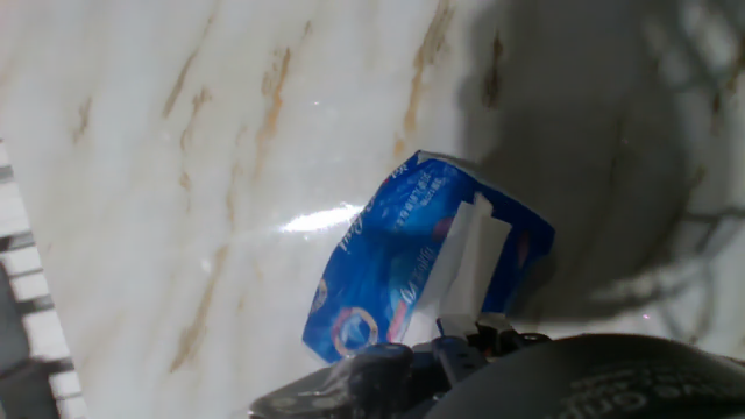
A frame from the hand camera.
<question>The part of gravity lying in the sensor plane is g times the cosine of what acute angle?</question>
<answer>85 deg</answer>
